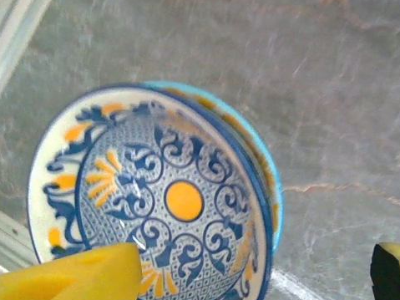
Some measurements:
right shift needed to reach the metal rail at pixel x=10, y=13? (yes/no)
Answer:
no
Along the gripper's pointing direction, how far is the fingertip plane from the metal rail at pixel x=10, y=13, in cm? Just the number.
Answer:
20.1
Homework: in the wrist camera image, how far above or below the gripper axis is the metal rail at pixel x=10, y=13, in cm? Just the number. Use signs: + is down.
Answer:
-5.0
